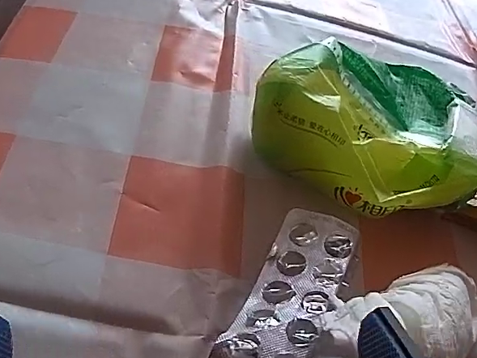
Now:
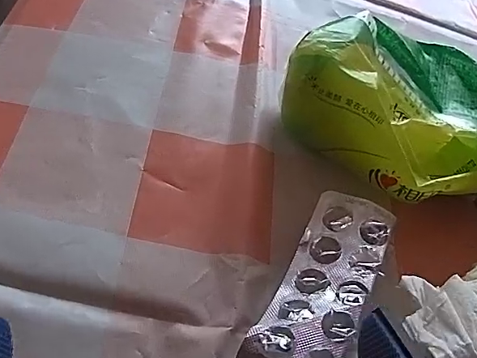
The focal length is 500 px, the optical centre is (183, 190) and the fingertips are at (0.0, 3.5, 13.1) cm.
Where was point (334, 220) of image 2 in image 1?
[299, 236]
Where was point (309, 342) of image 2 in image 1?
[274, 347]
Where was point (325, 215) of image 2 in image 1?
[291, 231]
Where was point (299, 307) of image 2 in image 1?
[265, 316]
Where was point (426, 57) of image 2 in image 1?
[393, 78]
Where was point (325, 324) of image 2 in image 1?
[290, 331]
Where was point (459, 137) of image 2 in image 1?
[421, 153]
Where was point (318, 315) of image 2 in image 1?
[283, 323]
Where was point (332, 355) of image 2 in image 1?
out of view
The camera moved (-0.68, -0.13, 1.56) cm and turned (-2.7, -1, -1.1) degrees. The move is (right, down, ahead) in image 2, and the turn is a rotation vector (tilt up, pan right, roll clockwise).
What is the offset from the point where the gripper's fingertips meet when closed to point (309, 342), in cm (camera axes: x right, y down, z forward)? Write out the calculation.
Same point in image 1: (274, 347)
Lens distortion: too large to triangulate
Depth ≈ 14.9 cm
Right of the camera ≈ 4.0 cm
Down from the camera ≈ 4.8 cm
Offset = (right, down, depth) - fingertips = (4.0, 4.8, 14.9) - (0.0, 3.5, 13.1) = (4.0, 1.3, 1.8) cm
Would the fingertips close on that exact spot? maybe
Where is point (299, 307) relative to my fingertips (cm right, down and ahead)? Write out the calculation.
Same point in image 1: (265, 316)
Lens distortion: small
Corrected for the turn = (265, 316) rotated by (2.7, 1, 1.1) degrees = (271, 293)
Disparity in x = 271 - 299 = -28 px
Pixels from centre = 271 - 183 = 88 px
Depth = (focal length · move right - pixels from centre · move ahead) / disparity = (500 · (-0.68) - 88 · 1.56) / (-28) = (-340 - 137.28) / (-28) = -477.28 / (-28) = 17.0 cm
Right of the camera ≈ 4.1 cm
Down from the camera ≈ 4.1 cm
Offset = (right, down, depth) - fingertips = (4.1, 4.1, 17.0) - (0.0, 3.5, 13.1) = (4.1, 0.6, 3.9) cm
Would the fingertips close on that exact spot? no
